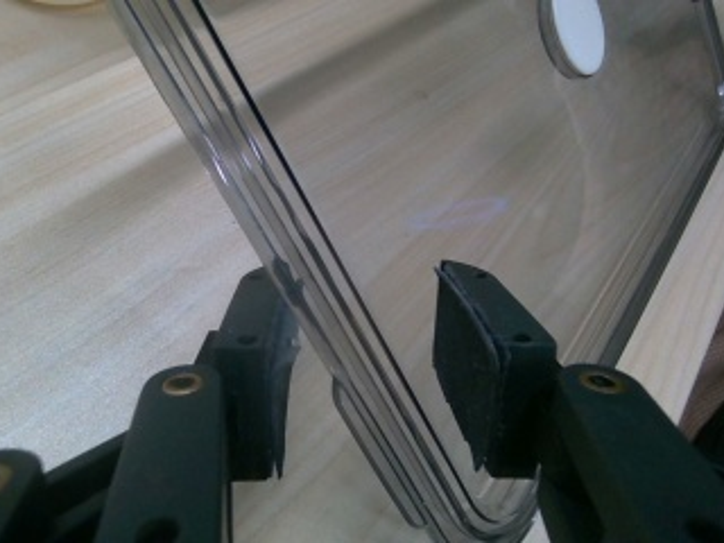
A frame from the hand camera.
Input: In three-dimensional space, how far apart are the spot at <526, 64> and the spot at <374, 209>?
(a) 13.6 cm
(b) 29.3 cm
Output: a
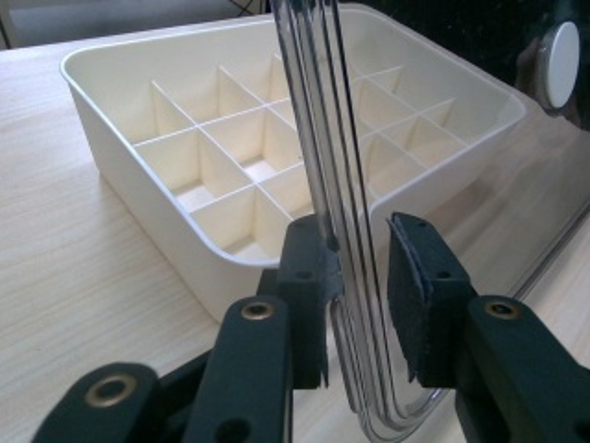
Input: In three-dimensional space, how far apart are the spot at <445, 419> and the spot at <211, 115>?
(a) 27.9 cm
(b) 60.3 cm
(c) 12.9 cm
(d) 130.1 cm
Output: a
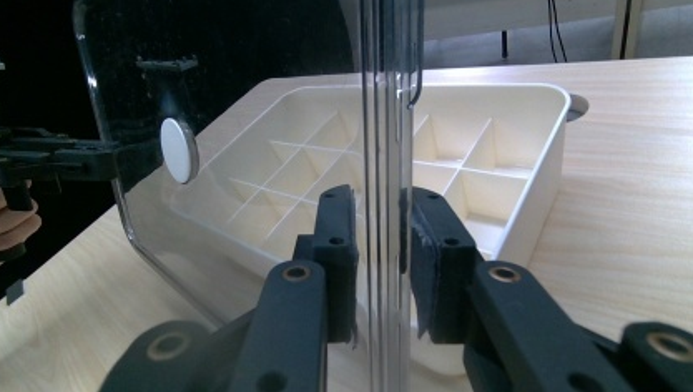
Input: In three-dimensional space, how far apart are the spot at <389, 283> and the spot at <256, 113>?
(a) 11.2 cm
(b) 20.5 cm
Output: a
